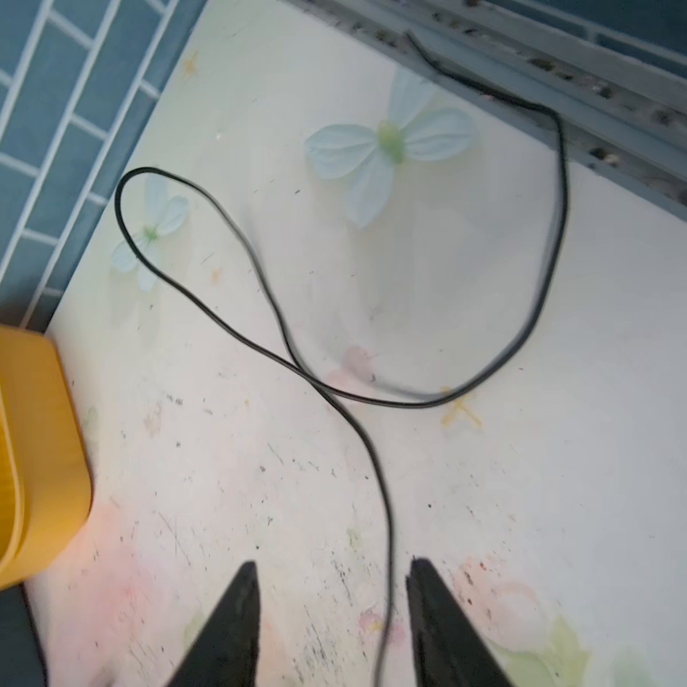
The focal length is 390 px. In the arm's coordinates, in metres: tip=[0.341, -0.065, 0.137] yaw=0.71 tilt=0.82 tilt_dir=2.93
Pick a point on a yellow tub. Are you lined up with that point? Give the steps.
Yellow tub: at (25, 454)
Where the gripper would land, going straight down: (460, 497)
Error right in the image ≈ -0.348 m
Error up in the image ≈ 0.013 m
Image right, in the arm's axes = (cos(yaw), sin(yaw)) = (cos(0.71), sin(0.71)) = (0.758, 0.652)
Image up, in the arm's axes = (-sin(yaw), cos(yaw)) = (-0.652, 0.758)
Move = error right × image right + error up × image up = -0.348 × (0.758, 0.652) + 0.013 × (-0.652, 0.758) = (-0.272, -0.217) m
Target = tip + move = (0.341, -0.065) + (-0.272, -0.217) = (0.069, -0.282) m
Distance to move = √((-0.272)² + (-0.217)²) = 0.348 m
Lined up (within 0.02 m)? 0.348 ≥ 0.02, so no
